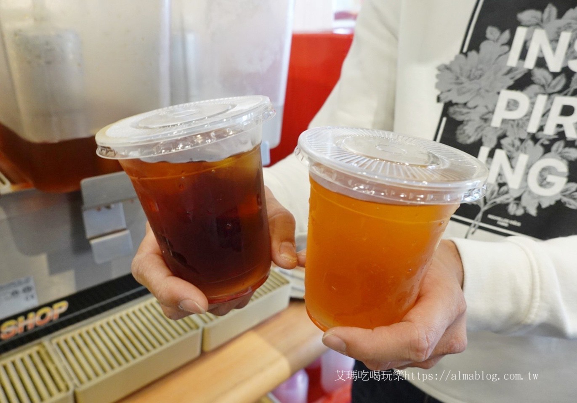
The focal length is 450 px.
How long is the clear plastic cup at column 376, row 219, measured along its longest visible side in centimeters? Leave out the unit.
10.8
